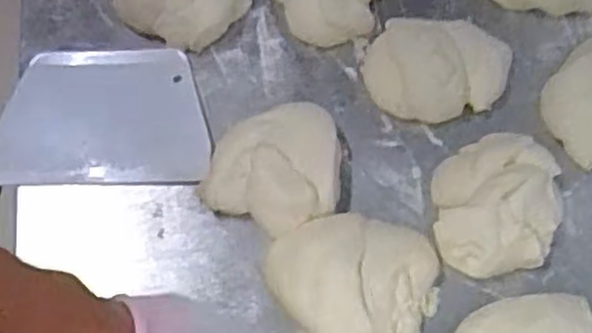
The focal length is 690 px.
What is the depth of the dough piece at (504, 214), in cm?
53.4
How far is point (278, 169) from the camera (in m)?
0.526
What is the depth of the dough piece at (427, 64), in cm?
59.1
